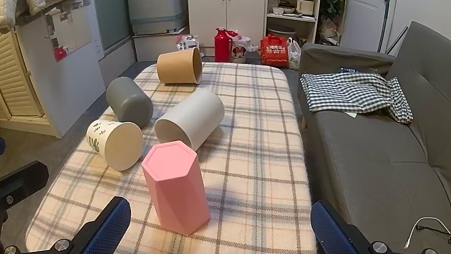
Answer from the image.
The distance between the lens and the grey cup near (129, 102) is 33.8 centimetres.
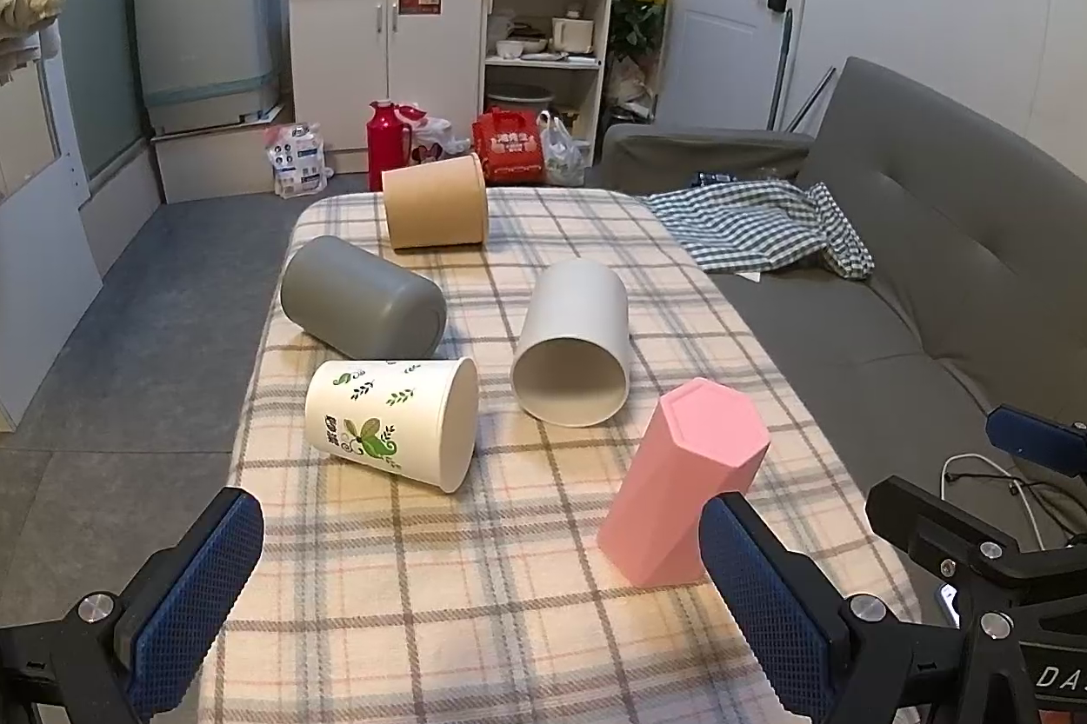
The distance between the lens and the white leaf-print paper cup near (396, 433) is 25.6 centimetres.
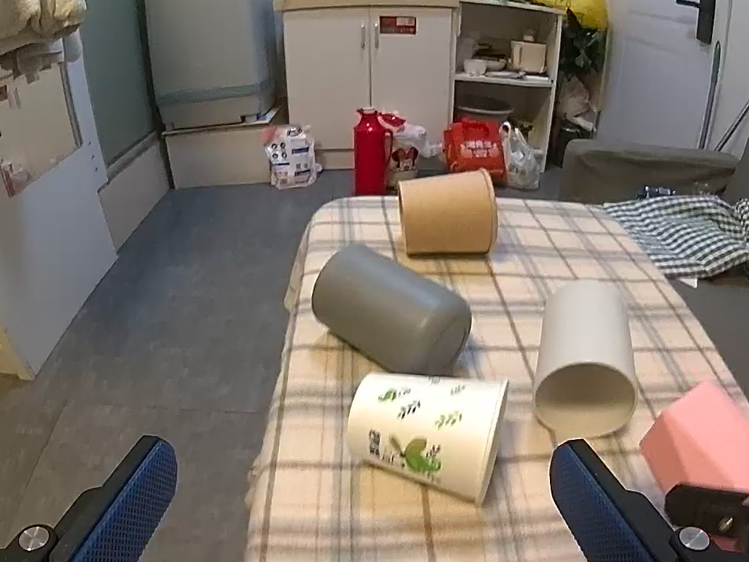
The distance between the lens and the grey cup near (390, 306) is 30.1 centimetres.
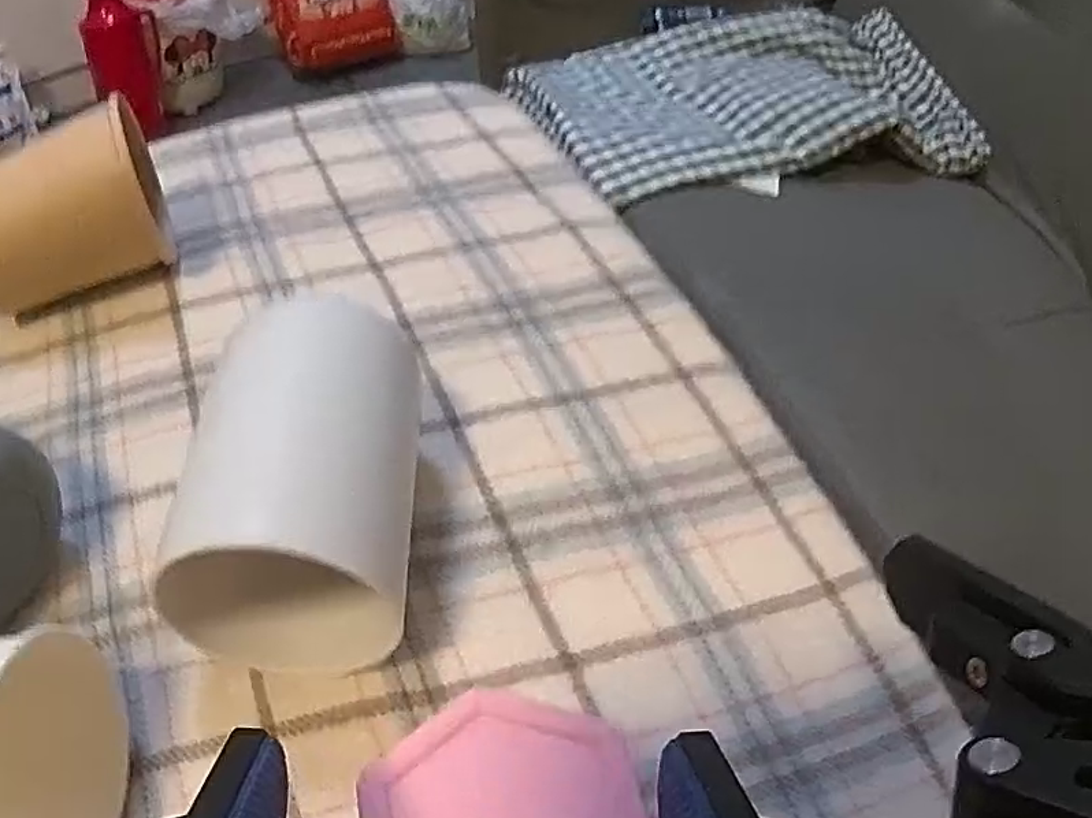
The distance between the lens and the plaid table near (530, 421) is 31.2 centimetres.
